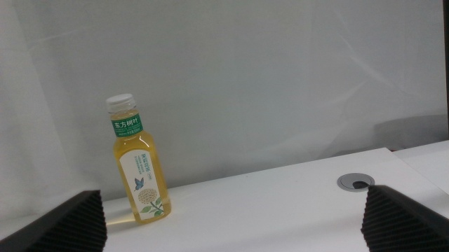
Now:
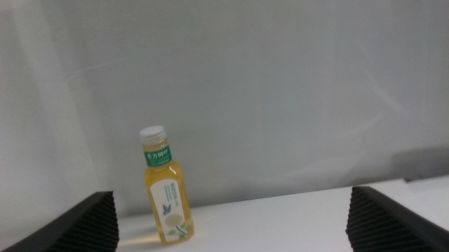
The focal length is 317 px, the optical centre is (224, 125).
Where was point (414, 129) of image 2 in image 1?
[395, 97]
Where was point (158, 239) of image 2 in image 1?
[133, 219]
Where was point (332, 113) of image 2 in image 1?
[312, 81]
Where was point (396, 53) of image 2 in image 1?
[373, 16]
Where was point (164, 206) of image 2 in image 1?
[136, 179]
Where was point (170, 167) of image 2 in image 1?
[141, 138]
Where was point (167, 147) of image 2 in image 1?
[137, 115]
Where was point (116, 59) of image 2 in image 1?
[80, 27]
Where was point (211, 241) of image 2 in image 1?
[189, 216]
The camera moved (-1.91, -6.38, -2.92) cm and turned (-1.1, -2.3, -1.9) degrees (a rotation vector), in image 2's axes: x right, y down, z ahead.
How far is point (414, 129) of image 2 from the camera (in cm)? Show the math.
In image 1: (395, 97)
Lens distortion: small
Without the rotation = (395, 97) rotated by (1.1, 2.3, 1.9) degrees = (413, 96)
Shift in y = 96 - 129 = -33 px
Pixels from centre = 96 - 125 = -29 px
Depth = (focal length × move down - pixels from centre × move ahead) / shift = (317 × (-6.38) - (-29) × (-2.92)) / (-33) = (-2022.46 - 84.68) / (-33) = -2107.14 / (-33) = 63.9 cm
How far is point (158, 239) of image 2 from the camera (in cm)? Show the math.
In image 1: (133, 219)
Lens distortion: small
Without the rotation = (133, 219) rotated by (1.1, 2.3, 1.9) degrees = (144, 209)
Shift in y = 209 - 239 = -30 px
Pixels from centre = 209 - 125 = 84 px
Depth = (focal length × move down - pixels from centre × move ahead) / shift = (317 × (-6.38) - 84 × (-2.92)) / (-30) = (-2022.46 - (-245.28)) / (-30) = -1777.18 / (-30) = 59.2 cm
